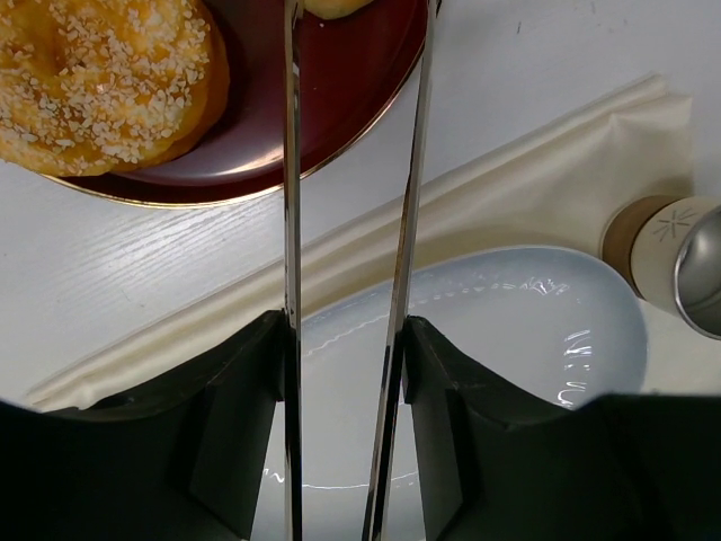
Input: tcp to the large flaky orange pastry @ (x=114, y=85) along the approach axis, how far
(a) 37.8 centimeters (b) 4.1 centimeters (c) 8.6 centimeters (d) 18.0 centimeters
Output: c
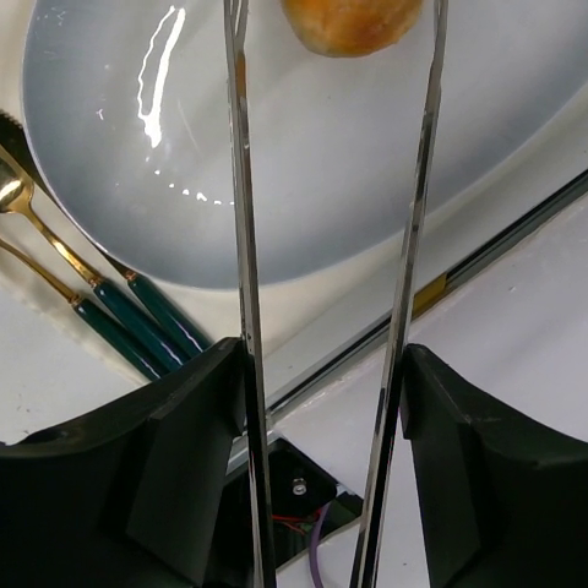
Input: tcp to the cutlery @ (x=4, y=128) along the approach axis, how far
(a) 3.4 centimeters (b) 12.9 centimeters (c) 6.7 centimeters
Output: b
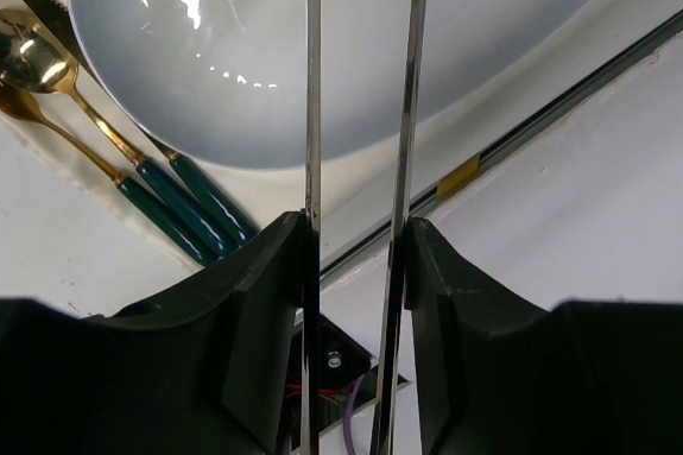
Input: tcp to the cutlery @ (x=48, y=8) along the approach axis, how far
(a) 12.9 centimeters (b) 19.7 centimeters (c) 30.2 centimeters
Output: a
